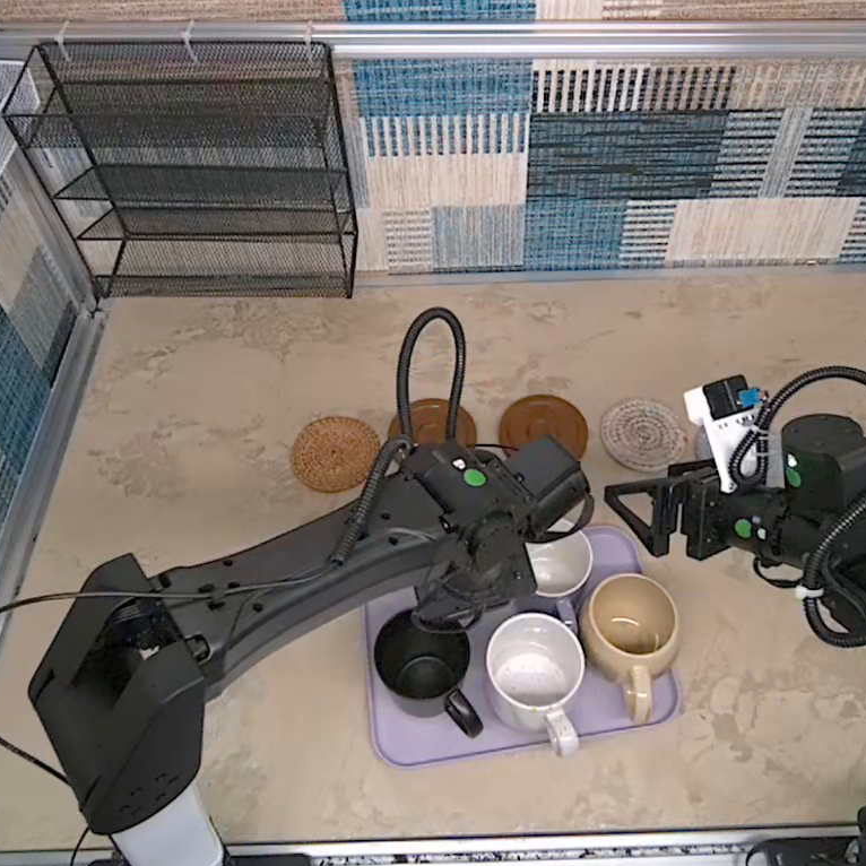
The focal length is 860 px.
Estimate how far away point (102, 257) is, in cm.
121.4
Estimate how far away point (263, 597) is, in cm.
47.9
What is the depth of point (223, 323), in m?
1.186
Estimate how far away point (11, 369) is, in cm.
107.7
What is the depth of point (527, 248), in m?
1.235
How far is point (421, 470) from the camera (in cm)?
57.9
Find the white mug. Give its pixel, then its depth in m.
(535, 663), 0.866 m
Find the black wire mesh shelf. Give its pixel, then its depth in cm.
(169, 163), 111.1 cm
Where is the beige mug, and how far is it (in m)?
(630, 621), 0.893 m
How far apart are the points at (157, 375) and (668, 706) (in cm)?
73.9
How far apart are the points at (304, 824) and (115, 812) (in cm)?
39.0
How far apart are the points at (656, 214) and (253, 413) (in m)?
0.608
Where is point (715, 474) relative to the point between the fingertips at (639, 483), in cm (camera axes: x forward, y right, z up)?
-9.0, 4.5, 2.0
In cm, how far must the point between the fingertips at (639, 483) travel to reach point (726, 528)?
11.2
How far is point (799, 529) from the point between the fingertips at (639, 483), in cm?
17.1
